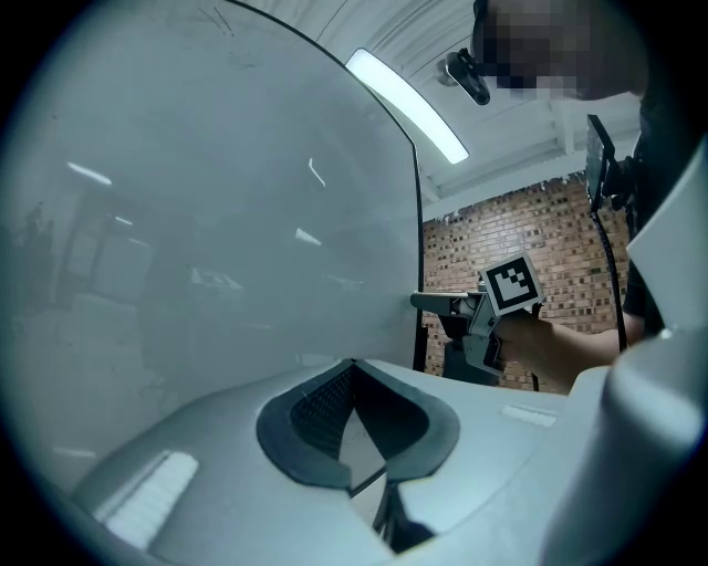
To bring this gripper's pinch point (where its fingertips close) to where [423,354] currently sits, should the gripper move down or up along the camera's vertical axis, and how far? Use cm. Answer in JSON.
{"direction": "down", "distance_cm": 10.8}

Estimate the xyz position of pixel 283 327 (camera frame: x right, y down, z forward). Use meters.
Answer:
(-0.064, 0.043, 0.143)

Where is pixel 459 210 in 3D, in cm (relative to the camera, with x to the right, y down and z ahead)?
(127.4, -84.8, 173.7)

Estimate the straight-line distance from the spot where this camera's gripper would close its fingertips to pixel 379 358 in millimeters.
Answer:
151

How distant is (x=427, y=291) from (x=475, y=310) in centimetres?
190.3

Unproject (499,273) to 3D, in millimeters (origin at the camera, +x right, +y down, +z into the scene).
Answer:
(179, -9, 168)

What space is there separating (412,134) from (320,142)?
1.852 metres

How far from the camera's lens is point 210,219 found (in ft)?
0.337

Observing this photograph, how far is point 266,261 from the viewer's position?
0.136 metres

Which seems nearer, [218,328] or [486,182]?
[218,328]

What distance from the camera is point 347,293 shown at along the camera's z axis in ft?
0.667

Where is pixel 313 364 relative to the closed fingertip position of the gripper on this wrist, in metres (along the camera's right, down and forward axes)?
(-0.050, 0.035, 0.052)

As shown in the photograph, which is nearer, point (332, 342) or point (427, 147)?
point (332, 342)

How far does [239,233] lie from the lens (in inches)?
4.71

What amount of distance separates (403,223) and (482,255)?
1680 millimetres

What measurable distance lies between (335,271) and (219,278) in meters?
0.118

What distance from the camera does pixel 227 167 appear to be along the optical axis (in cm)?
10.8

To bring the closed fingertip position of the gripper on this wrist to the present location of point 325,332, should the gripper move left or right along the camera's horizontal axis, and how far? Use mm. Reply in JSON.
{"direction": "left", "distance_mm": 39}

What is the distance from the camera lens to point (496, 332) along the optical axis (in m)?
0.174

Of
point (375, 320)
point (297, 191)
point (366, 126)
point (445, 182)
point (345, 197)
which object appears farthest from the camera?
point (445, 182)

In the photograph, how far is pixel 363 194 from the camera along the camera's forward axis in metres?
0.239

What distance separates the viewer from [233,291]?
11.5 centimetres

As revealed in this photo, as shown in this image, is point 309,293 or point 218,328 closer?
point 218,328

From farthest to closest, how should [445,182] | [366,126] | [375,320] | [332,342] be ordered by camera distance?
[445,182]
[366,126]
[375,320]
[332,342]

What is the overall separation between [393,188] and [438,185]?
90.46 inches

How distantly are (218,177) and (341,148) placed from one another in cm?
18.0

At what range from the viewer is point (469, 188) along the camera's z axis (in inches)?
64.66
